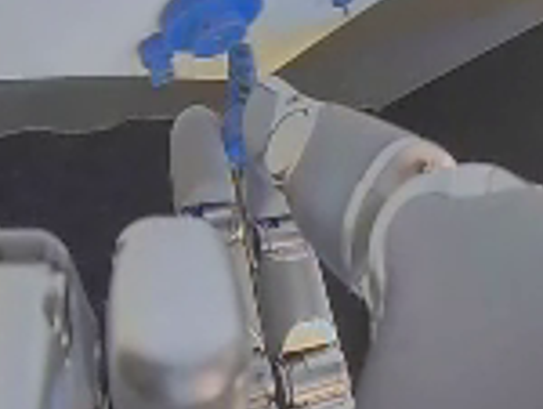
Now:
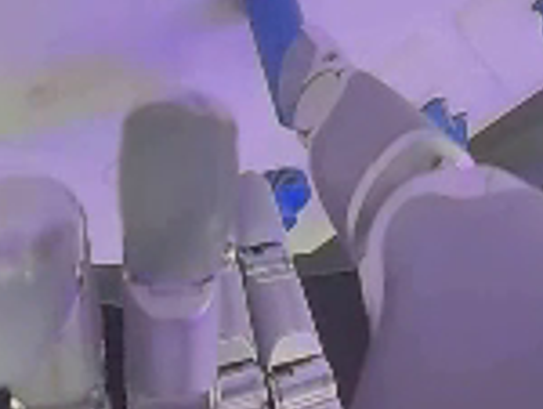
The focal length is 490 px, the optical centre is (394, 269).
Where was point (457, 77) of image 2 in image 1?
out of view
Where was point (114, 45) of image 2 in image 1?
out of view
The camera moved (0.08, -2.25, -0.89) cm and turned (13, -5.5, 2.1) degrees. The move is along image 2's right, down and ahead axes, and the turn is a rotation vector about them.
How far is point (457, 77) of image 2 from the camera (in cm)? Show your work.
In image 1: out of view, so can't triangulate
Estimated depth ~ 27.5 cm
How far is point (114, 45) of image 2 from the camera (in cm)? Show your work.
In image 1: out of view, so can't triangulate
Estimated depth ~ 13.3 cm
